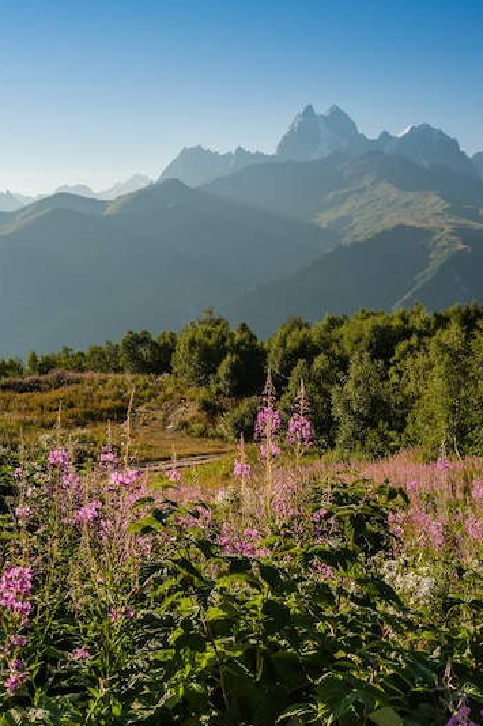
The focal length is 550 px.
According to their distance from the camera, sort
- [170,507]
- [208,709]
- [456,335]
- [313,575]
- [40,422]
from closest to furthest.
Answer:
[208,709] < [170,507] < [313,575] < [456,335] < [40,422]

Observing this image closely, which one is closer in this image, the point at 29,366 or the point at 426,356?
the point at 426,356

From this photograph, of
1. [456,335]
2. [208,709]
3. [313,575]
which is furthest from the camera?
[456,335]

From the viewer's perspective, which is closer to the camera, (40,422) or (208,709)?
(208,709)

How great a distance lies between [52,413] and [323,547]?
3372 centimetres

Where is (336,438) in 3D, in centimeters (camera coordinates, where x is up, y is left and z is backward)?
(-402, -506, -2883)

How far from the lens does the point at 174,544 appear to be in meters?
3.00

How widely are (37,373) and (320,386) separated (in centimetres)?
2748

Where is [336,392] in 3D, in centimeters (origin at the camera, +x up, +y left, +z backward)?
(-156, -503, -2864)

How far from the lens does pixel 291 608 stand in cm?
279

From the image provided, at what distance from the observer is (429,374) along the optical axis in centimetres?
2742

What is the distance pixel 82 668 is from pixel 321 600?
1.29 m

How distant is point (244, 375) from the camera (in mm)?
42068

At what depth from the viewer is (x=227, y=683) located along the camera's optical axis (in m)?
2.47

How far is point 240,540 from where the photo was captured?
4.83m

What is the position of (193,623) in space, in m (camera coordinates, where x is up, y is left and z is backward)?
(-1.25, 0.23, -2.62)

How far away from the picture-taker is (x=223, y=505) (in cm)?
589

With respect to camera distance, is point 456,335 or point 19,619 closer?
point 19,619

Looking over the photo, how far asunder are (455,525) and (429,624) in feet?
18.0

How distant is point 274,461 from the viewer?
15.7ft

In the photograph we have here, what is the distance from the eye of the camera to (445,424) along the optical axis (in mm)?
22174

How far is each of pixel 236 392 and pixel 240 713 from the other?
3910 cm

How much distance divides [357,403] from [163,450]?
424 inches
